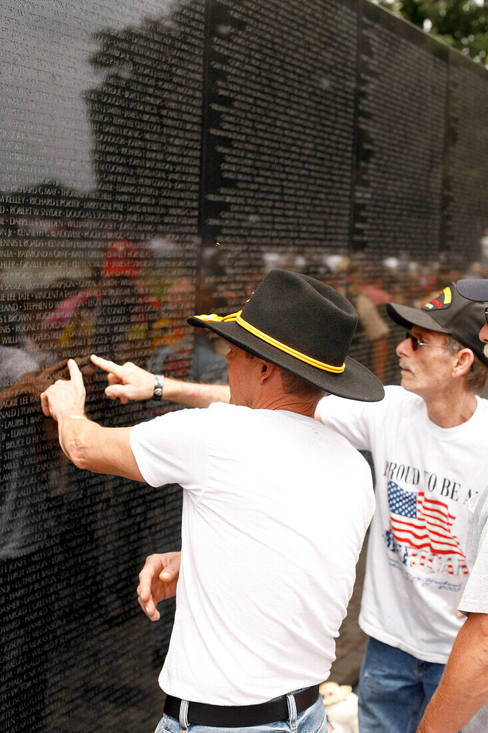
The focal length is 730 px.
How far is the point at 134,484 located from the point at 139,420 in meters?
0.24

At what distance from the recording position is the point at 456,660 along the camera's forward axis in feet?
5.71

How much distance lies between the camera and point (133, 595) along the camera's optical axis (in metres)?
2.82

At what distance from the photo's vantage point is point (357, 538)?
1.87 meters

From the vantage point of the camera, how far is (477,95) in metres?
5.50

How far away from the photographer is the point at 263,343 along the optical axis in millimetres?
1858

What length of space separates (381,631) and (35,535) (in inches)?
54.1

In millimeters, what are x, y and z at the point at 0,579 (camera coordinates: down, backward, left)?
(663, -2273, 759)

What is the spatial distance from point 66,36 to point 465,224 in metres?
3.84

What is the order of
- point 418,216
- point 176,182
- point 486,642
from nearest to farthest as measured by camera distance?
point 486,642 → point 176,182 → point 418,216

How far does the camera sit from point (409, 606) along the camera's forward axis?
2.79 m

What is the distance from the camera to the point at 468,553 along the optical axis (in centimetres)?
205

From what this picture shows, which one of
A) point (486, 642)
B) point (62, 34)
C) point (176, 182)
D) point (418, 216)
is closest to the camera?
point (486, 642)

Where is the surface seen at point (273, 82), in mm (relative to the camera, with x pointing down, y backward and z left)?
(-1300, -3348, -137)

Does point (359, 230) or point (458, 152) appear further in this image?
point (458, 152)

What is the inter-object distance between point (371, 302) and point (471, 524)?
2.46m

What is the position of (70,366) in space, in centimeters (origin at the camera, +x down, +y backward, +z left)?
(0, -244, 58)

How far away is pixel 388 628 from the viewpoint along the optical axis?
2.81 metres

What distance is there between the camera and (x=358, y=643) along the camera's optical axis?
4.25m

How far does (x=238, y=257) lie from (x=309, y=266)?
0.63 metres

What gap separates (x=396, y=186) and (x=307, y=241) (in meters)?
1.11

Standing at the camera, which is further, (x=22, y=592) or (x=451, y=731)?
(x=22, y=592)
